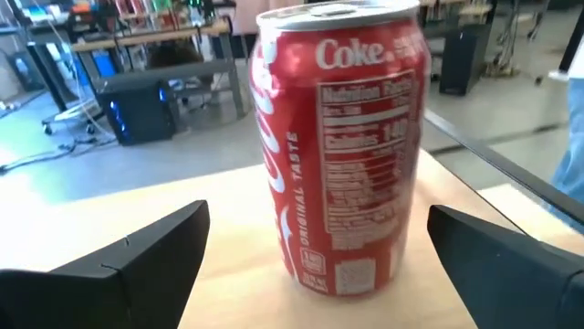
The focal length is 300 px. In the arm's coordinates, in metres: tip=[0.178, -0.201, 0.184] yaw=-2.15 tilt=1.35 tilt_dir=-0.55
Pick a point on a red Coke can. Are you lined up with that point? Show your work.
Red Coke can: pixel (339, 145)
Where the gripper would land if it went straight down: (326, 214)
Gap right in the picture ≈ 0.007 m
Gap up in the picture ≈ 0.004 m
Picture right, in the arm's axes = (cos(yaw), sin(yaw)) = (cos(-2.15), sin(-2.15)) = (-0.547, -0.837)
Picture up, in the arm's axes = (-sin(yaw), cos(yaw)) = (0.837, -0.547)
Move = gap right × picture right + gap up × picture up = 0.007 × (-0.547, -0.837) + 0.004 × (0.837, -0.547) = (0.000, -0.008) m
Target = tip + move = (0.178, -0.201) + (0.000, -0.008) = (0.178, -0.209) m
Length of the move = √(0.000² + (-0.008)²) = 0.008 m
Lined up (within 0.02 m)? 0.008 < 0.02, so yes
